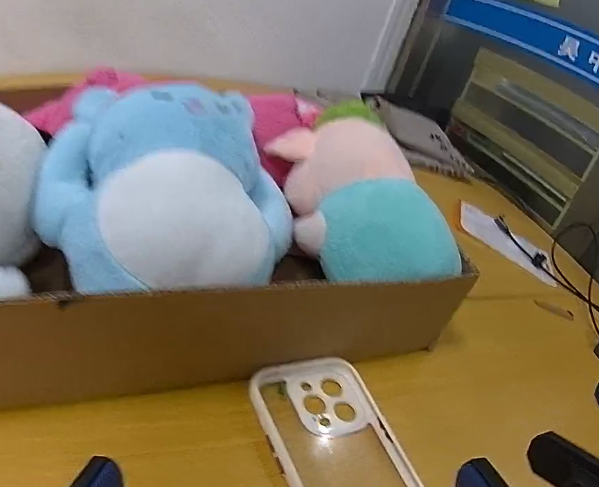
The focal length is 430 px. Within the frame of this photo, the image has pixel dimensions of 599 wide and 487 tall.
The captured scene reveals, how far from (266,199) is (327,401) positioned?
14.9cm

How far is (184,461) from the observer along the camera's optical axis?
0.191 m

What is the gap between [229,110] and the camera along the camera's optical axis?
28.1 centimetres

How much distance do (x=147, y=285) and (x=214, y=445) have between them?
93 mm

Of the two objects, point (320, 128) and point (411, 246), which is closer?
point (411, 246)

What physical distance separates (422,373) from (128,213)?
0.783 ft

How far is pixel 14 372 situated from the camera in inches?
6.60

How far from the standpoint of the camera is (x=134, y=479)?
173mm

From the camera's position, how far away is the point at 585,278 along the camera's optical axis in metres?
0.664

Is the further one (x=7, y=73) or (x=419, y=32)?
(x=419, y=32)

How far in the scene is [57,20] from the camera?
2.407 feet

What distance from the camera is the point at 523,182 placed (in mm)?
875

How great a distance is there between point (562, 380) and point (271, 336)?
331mm

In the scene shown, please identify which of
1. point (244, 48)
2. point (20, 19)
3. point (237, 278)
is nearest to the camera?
point (237, 278)

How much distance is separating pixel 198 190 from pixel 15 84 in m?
0.773

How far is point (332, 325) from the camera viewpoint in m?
0.250

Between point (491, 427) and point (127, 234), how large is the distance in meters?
0.287

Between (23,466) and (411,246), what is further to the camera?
(411,246)

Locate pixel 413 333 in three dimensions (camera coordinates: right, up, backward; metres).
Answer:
(0.084, -0.064, -0.300)

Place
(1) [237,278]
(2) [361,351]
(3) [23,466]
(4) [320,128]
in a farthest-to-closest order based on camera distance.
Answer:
(4) [320,128] > (2) [361,351] > (1) [237,278] > (3) [23,466]

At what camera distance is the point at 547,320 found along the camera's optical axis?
0.458 m

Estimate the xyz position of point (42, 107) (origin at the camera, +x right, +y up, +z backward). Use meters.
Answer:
(-0.261, 0.157, -0.369)

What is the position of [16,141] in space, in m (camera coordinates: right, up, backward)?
(-0.171, 0.073, -0.215)
